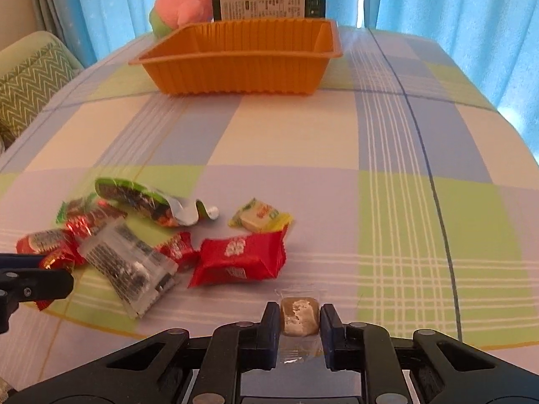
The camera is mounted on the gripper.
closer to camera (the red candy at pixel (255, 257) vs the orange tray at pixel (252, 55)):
red candy
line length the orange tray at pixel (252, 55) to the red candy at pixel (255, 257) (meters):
0.249
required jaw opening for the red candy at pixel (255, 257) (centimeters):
3.0
